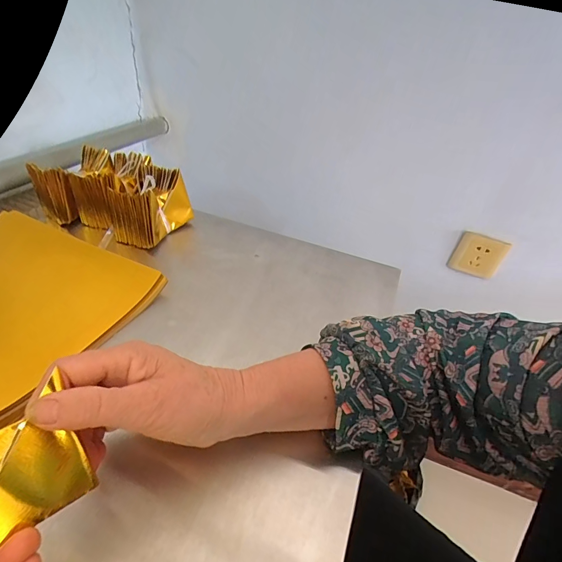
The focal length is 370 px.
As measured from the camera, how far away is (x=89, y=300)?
1.271 ft

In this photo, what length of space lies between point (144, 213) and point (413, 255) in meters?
0.61

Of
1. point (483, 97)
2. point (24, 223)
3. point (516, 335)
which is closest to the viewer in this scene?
point (516, 335)

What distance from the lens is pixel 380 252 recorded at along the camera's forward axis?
0.85 metres

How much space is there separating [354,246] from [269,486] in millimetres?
659

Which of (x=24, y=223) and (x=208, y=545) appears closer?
(x=208, y=545)

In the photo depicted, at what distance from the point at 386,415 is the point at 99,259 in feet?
1.11

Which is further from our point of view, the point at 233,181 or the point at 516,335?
the point at 233,181

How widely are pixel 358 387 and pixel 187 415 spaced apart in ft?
0.42

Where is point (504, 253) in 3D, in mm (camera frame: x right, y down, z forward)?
(435, -54, 712)

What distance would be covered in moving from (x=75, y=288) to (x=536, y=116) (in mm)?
586

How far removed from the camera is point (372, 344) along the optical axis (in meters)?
0.30

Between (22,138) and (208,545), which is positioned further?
(22,138)

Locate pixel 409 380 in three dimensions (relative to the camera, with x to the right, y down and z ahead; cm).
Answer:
(10.0, 7.8, 28.5)

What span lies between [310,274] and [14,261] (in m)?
0.35

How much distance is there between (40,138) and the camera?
1.979ft

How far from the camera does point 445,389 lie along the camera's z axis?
296 millimetres

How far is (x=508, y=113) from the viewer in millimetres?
420

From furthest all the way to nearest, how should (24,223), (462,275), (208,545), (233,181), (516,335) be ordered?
(233,181) → (462,275) → (24,223) → (516,335) → (208,545)

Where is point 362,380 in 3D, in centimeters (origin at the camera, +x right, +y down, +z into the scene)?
(6.3, 7.7, 28.0)

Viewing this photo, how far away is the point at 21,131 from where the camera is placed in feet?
1.88

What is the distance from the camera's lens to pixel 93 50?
63.5cm

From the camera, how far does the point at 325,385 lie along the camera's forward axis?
0.890ft
